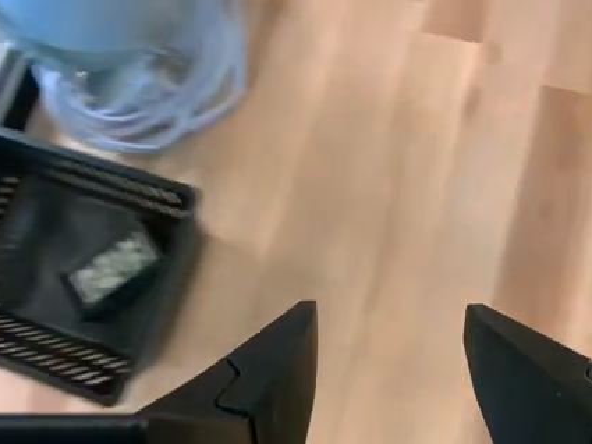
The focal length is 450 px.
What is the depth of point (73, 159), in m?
0.24
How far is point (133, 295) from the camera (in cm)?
26.2
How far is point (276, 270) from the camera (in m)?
0.27
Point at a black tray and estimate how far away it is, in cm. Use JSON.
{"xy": [20, 202], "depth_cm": 28.4}
